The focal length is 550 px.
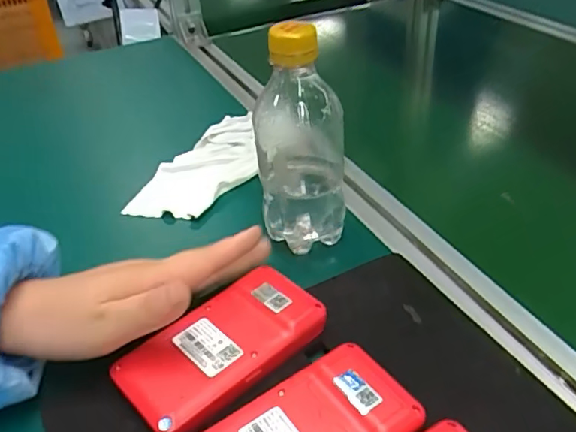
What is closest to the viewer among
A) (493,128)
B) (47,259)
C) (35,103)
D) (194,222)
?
(47,259)

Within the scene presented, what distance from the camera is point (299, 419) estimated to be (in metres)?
0.272

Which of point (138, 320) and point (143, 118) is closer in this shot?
point (138, 320)

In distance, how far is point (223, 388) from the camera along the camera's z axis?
0.967 feet

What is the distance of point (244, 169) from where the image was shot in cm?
50.8

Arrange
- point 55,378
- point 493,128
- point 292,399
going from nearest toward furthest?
point 292,399 → point 55,378 → point 493,128

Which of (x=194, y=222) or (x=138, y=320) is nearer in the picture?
(x=138, y=320)

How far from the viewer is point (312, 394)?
28.1cm

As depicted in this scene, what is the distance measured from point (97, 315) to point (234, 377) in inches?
3.23

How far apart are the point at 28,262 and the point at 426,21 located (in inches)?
39.02

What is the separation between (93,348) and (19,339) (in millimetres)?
42

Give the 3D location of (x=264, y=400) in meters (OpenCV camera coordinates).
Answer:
(-0.012, 0.096, 0.284)

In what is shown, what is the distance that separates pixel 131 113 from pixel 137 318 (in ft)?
1.923

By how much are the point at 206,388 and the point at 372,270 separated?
0.147m

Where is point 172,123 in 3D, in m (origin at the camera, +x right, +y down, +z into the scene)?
(-0.174, -0.139, 0.822)

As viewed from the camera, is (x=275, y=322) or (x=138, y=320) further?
(x=275, y=322)

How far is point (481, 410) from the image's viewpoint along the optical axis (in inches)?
11.12

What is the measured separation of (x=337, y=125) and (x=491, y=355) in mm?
185

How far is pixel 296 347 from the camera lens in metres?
0.322

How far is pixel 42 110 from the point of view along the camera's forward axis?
2.670 ft

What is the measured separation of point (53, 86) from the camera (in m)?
0.795

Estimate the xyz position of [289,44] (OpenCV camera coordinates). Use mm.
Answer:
(1, -107, 342)

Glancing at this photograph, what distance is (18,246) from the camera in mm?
308
